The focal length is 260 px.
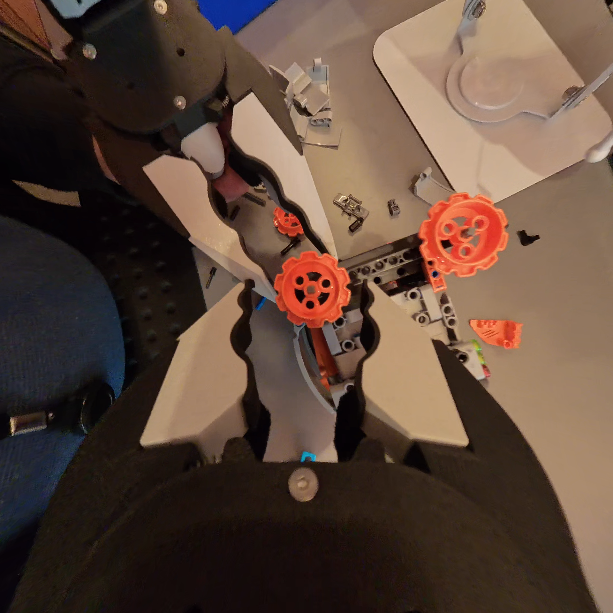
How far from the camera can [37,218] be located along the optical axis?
23.4 centimetres

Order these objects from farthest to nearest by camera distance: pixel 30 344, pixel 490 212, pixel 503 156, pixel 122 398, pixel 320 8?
pixel 320 8 > pixel 503 156 > pixel 30 344 > pixel 490 212 > pixel 122 398

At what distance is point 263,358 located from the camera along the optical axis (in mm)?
257

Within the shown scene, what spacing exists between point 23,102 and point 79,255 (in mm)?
112

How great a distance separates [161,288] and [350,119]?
267mm

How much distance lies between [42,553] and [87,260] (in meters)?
0.275

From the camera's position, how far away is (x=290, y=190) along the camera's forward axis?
14.7 centimetres

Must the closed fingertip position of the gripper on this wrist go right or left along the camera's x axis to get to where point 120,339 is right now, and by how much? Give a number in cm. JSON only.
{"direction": "left", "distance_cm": 16.8}

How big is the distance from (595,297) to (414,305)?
229 millimetres

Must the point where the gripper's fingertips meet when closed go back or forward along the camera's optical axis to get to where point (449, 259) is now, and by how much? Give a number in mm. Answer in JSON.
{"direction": "back", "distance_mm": 26}

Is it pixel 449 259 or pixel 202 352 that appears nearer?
pixel 202 352

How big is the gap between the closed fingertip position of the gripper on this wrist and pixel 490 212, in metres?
0.096

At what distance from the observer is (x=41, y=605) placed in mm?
39

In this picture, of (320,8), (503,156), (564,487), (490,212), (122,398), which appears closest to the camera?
(122,398)

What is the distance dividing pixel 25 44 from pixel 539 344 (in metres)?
0.688

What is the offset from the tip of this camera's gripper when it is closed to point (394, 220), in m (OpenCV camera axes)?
(0.090, -0.073, 0.112)

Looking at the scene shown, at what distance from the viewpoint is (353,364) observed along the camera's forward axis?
5.90 inches

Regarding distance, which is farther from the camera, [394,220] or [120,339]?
[394,220]

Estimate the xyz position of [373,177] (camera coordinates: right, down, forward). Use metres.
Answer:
(0.071, -0.136, 0.271)

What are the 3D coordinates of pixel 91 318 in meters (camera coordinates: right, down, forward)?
(-0.175, 0.010, 0.209)

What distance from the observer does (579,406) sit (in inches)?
9.15

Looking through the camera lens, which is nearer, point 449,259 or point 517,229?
point 449,259

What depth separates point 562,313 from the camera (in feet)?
0.797

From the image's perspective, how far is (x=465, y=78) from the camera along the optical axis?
0.264 metres

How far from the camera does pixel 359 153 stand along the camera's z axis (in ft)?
0.903

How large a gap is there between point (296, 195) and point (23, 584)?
15.8 cm

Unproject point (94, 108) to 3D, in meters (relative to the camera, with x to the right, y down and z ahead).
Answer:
(-0.102, -0.096, 0.124)
